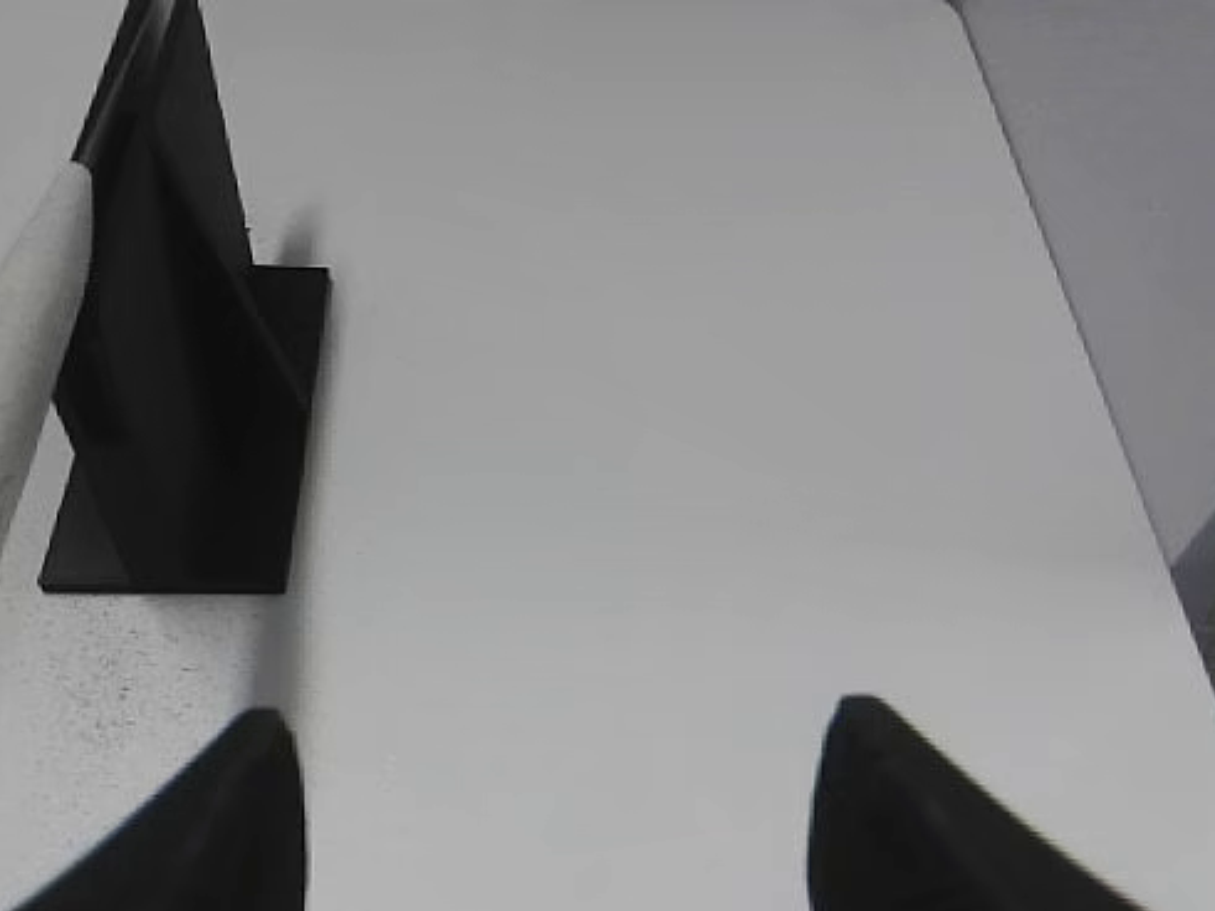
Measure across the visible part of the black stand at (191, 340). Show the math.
Real span ≈ 17.4 cm
Opposite edges: (171, 593), (213, 80)
Apparent span = sqrt((213 - 171)^2 + (593 - 80)^2) = 515 px
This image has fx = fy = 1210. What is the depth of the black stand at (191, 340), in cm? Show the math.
Distance = focal length * real span / apparent span = 1210 * 17.4 / 515 = 40.9 cm
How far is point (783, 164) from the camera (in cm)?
54.7
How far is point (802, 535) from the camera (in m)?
0.43
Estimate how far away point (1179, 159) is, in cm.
42.2
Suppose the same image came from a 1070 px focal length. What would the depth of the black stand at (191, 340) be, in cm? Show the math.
Distance = focal length * real span / apparent span = 1070 * 17.4 / 515 = 36.2 cm
